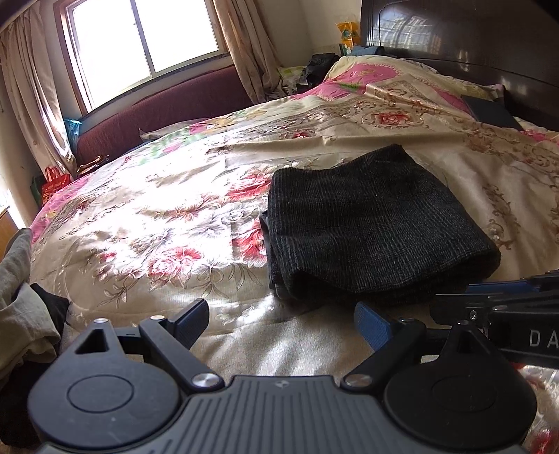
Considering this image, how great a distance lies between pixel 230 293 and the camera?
26.1 cm

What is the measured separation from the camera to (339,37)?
1499 millimetres

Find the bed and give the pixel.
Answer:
(157,209)

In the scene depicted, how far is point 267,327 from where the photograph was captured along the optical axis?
22.3cm

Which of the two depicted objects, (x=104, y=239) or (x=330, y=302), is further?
(x=104, y=239)

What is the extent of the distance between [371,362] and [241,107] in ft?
7.41

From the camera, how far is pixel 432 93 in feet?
1.97

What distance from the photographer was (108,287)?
0.29m

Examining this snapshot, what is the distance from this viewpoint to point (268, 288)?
0.850 ft

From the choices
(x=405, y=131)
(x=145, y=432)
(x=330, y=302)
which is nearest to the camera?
(x=145, y=432)

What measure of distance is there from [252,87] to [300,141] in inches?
67.18

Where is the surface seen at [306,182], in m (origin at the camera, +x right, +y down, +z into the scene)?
(0.028, -0.072, 0.302)

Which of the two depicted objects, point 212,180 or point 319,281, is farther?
point 212,180

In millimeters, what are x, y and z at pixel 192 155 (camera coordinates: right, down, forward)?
(-257, -253, 688)

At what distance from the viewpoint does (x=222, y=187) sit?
473 millimetres

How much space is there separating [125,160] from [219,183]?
2.668ft

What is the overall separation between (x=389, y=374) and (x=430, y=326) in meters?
0.15

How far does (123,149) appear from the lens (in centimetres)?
178.0
